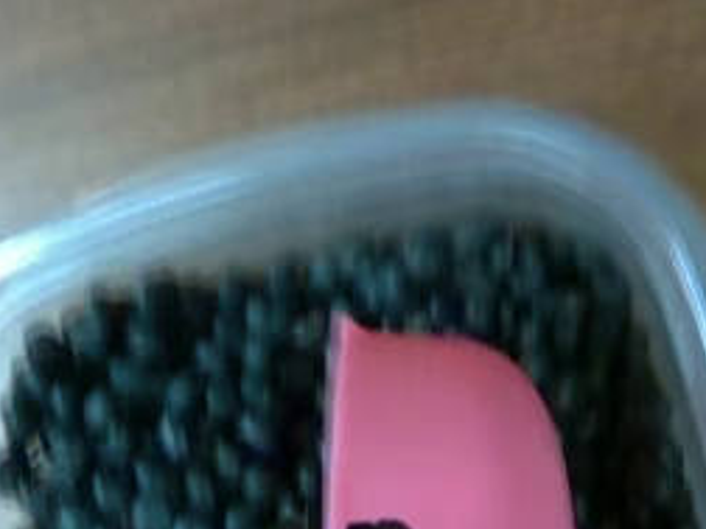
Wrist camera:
distance from camera to point column 662, row 152, in cm? Round it. Just the number. Answer: 21
Given point column 418, row 149 and point column 158, row 295, return the one farther from the camera. Answer: point column 158, row 295
Camera-to-point column 233, row 474 range, in cm? Round it. Just the number. Answer: 17
